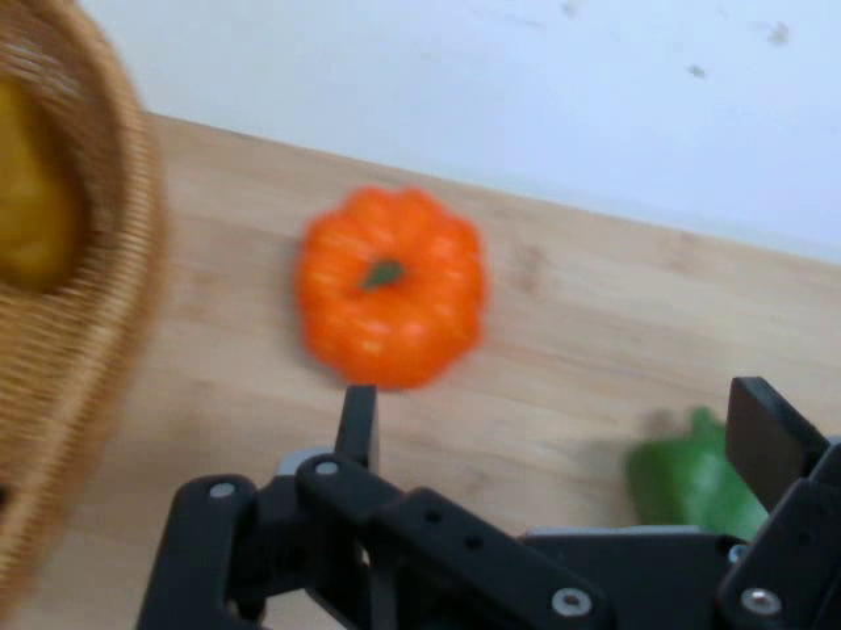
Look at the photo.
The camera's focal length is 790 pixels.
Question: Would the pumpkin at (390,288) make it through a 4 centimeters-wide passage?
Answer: no

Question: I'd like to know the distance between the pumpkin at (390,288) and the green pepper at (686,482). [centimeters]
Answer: Roughly 12.4 centimeters.

